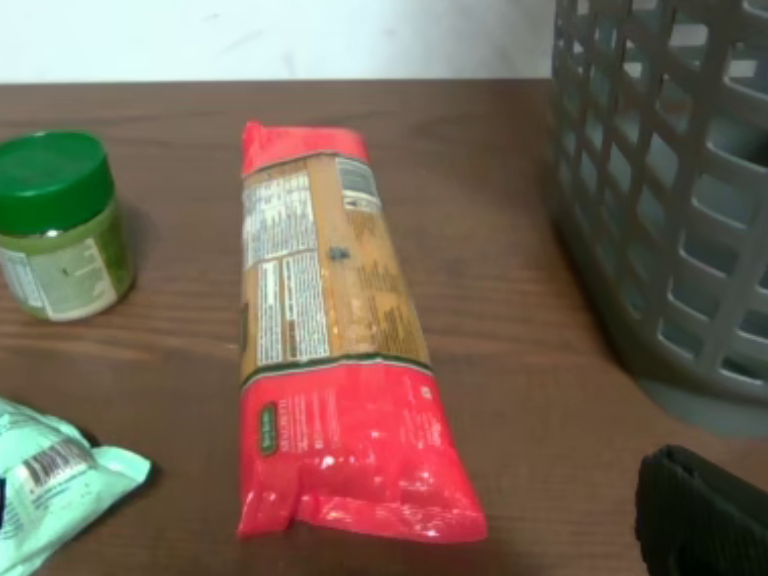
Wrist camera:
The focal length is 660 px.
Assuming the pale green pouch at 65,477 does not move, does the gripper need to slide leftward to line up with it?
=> Yep.
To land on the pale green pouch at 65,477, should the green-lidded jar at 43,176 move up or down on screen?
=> Down.
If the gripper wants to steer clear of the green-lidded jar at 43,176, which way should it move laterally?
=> Right.
